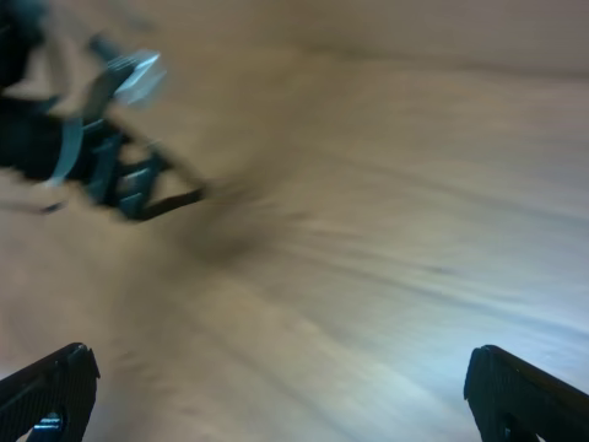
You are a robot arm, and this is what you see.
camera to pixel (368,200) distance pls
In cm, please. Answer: 49.7
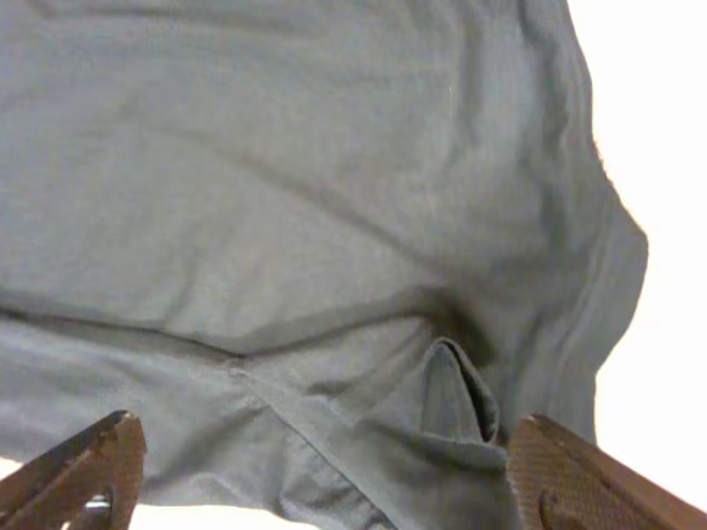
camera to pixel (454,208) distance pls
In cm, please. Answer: 27.6
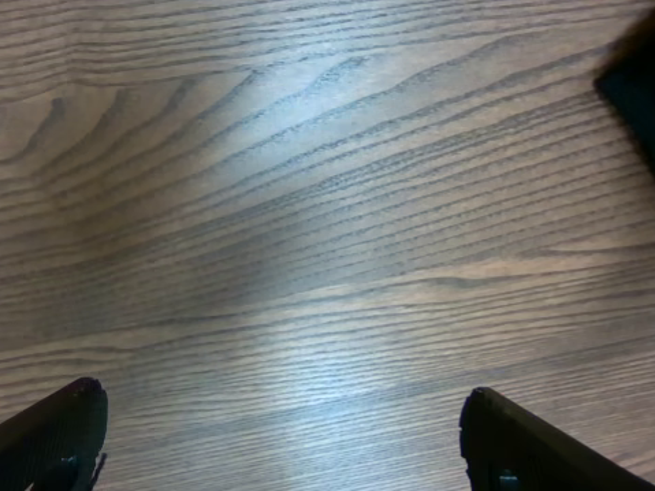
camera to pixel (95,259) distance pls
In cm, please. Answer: 21.9
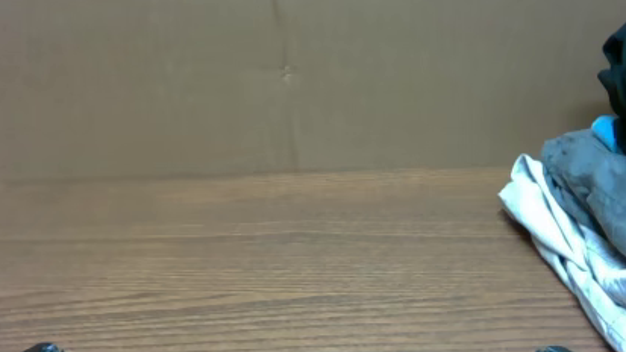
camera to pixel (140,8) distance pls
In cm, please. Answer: 57.2
